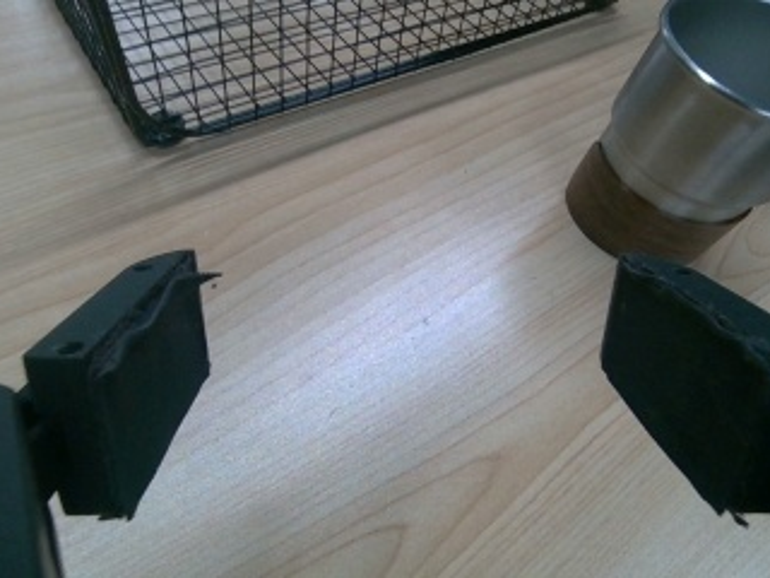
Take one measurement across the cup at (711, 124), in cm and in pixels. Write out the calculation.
True size ≈ 7.0 cm
Opposite edges: (652, 43), (766, 199)
Size in pixels = √((766 − 652)² + (199 − 43)²) = 193 px
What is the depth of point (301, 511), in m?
0.16
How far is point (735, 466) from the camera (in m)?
0.07
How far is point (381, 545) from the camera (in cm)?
15.7
